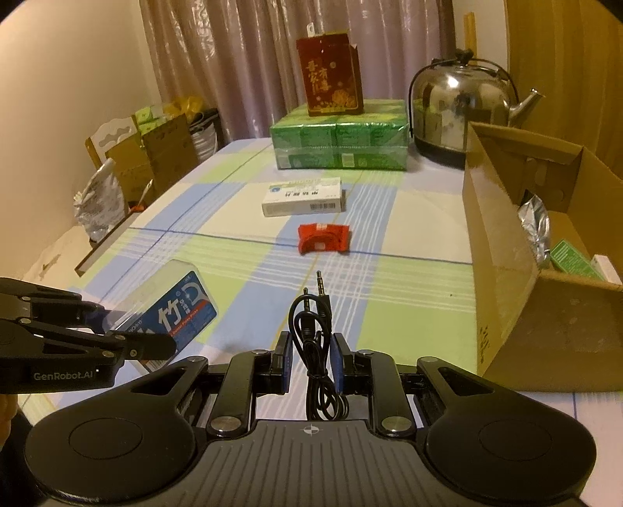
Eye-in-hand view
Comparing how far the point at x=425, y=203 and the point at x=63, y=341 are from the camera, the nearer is the point at x=63, y=341.
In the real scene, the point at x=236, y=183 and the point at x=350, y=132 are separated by 9.6 inches, point to point.
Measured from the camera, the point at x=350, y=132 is 18.8 inches away.
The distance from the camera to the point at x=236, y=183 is 22.0 inches.
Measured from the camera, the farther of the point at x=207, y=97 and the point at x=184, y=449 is the point at x=207, y=97.
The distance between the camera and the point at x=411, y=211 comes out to 15.8 inches.
